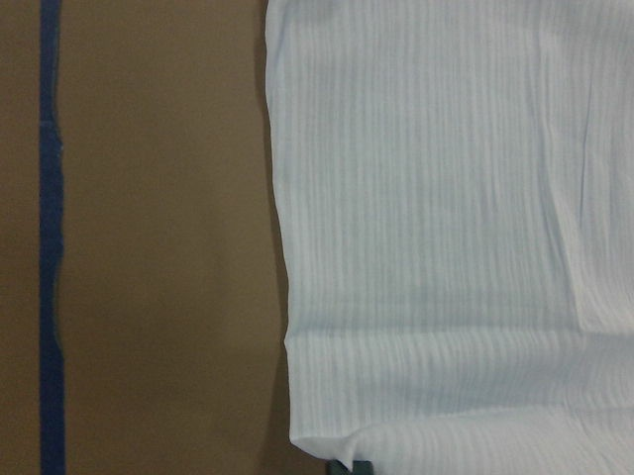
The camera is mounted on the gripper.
Find the real distance, not the image one, between point (x=421, y=82) and point (x=429, y=313). Answer in a sentence.
distance from point (x=421, y=82) to point (x=429, y=313) is roughly 4.5 inches
Say whether point (x=123, y=388) is located less than 20 inches from the camera that shot this.
yep
camera to point (x=150, y=160) distance pls
Answer in a sentence.
The camera is separated from point (x=150, y=160) by 8.1 inches.
Which one is deeper in the image, point (x=194, y=193) or point (x=616, y=26)? Answer in a sentence.
Of point (x=616, y=26) and point (x=194, y=193), the one farther from the camera is point (x=616, y=26).
Depth reading at point (x=421, y=82)? Answer in a sentence.
The z-distance from the camera to point (x=421, y=82) is 9.1 inches.
